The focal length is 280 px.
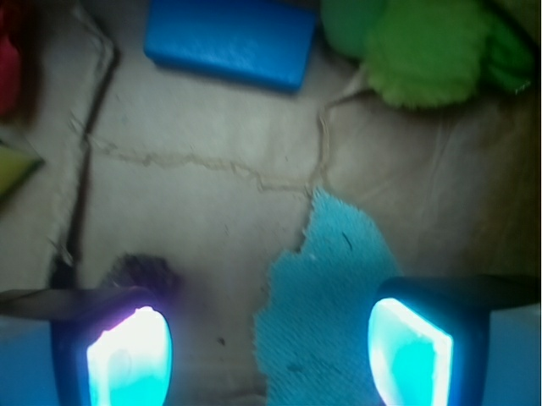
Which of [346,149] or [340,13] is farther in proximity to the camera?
[346,149]

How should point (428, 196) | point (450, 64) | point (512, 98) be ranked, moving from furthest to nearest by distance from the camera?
point (428, 196) → point (512, 98) → point (450, 64)

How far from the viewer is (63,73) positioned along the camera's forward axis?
0.111m

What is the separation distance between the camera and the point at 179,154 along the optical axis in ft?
0.400

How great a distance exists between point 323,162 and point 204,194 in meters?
0.054

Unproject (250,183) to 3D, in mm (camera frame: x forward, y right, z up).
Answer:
(127, -3, 10)

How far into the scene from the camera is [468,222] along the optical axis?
4.66 inches

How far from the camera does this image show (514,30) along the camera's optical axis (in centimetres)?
6.7

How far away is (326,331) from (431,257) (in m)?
0.066

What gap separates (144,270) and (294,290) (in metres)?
0.062

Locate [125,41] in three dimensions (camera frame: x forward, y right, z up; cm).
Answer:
(11.4, -5.6, 7.1)

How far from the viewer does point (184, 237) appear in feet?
0.407

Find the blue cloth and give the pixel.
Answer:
[326,296]

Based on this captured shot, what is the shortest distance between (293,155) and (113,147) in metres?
0.078

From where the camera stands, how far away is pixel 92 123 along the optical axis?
11.5cm

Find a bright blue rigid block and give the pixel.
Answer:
[229,38]

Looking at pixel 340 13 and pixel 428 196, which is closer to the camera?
pixel 340 13

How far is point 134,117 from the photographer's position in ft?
0.387

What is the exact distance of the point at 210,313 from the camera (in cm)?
12.6
